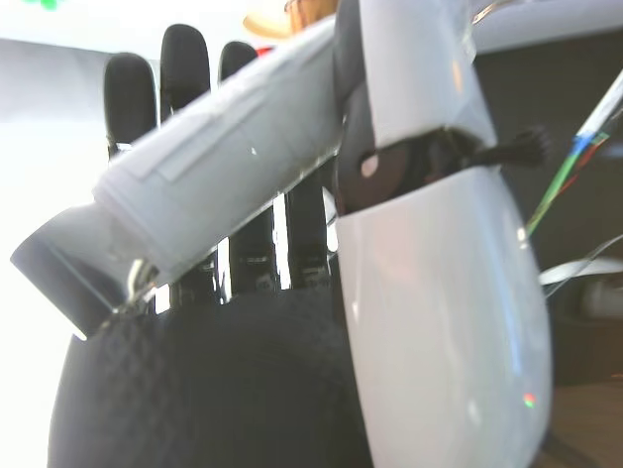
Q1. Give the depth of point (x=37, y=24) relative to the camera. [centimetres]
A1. Maybe 24.9 cm.

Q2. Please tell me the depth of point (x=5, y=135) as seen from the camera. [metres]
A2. 0.308 m from the camera.

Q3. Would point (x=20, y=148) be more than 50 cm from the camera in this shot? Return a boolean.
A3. false

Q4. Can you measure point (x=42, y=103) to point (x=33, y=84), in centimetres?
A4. approx 1.9 cm

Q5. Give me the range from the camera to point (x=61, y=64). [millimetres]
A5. Approximately 335 mm.

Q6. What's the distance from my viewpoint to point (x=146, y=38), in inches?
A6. The camera is 12.5 in from point (x=146, y=38).

